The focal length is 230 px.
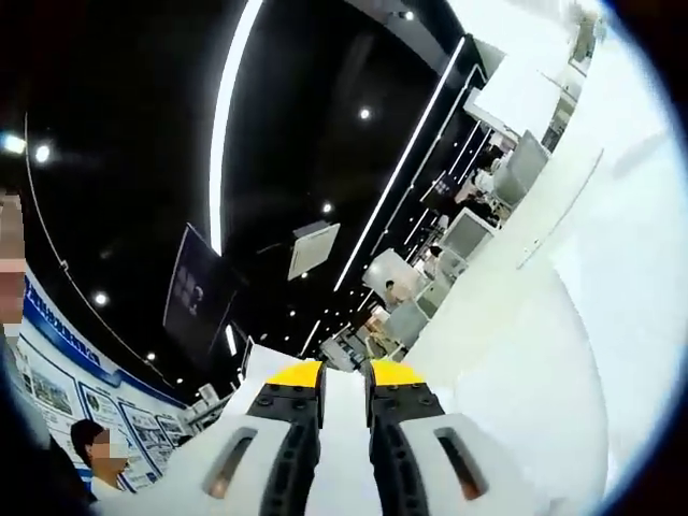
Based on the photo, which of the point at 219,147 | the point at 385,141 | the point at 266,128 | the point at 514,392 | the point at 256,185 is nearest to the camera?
the point at 514,392

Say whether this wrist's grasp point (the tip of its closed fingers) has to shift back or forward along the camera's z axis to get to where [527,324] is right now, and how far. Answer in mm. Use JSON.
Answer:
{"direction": "forward", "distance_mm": 60}

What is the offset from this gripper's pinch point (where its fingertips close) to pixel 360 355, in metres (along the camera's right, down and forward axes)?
(0.387, 2.275, 5.124)

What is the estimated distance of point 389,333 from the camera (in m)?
2.587

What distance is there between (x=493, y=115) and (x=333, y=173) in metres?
2.495

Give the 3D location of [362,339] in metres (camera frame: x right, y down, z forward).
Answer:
(0.448, 1.920, 5.325)

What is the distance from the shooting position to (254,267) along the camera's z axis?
3.336 meters

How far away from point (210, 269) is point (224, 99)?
1339 millimetres

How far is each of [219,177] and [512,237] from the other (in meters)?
1.998

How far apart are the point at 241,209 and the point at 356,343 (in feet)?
13.791

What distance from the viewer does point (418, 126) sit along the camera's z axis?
3.417m

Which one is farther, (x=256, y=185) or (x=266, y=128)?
(x=256, y=185)

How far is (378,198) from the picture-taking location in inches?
179.48

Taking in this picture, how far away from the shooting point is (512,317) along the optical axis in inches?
9.34

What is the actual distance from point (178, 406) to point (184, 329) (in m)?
4.586

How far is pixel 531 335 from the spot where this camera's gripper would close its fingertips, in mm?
185

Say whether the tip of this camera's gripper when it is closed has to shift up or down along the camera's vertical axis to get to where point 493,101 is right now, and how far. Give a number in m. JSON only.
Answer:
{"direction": "up", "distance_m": 1.292}

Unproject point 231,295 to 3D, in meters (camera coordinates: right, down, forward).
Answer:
(-0.385, 0.117, 0.701)

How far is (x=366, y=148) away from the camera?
3360mm

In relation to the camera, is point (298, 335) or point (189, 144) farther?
point (298, 335)

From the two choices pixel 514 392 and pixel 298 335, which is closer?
pixel 514 392

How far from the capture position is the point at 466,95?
385.0cm

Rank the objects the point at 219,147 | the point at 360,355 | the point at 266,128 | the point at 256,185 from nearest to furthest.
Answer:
the point at 219,147 < the point at 266,128 < the point at 256,185 < the point at 360,355

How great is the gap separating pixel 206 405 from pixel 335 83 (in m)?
5.830

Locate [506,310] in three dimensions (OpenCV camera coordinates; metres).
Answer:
(0.243, 0.074, 0.270)

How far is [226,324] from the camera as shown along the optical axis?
74.0 centimetres

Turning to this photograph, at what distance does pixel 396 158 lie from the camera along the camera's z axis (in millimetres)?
4086
